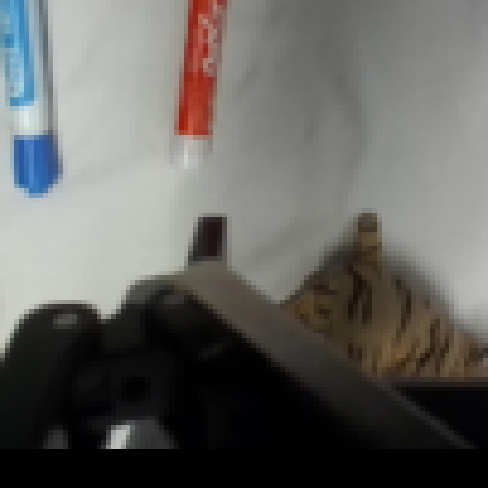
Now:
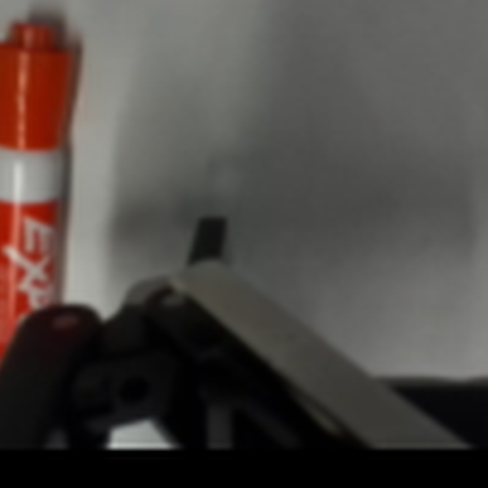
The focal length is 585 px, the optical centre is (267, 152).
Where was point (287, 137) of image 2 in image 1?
out of view
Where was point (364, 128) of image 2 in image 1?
out of view
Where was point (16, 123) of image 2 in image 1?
out of view
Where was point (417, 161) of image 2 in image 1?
out of view
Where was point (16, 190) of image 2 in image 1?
out of view
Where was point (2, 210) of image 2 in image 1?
out of view
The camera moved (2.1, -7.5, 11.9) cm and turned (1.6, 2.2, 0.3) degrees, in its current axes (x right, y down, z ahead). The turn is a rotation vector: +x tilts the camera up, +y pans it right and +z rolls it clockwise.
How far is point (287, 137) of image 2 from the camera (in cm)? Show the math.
Same point in image 1: out of view, so can't triangulate
Estimated depth ~ 15.2 cm
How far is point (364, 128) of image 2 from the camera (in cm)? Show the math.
Same point in image 1: out of view, so can't triangulate
Estimated depth ~ 15.3 cm
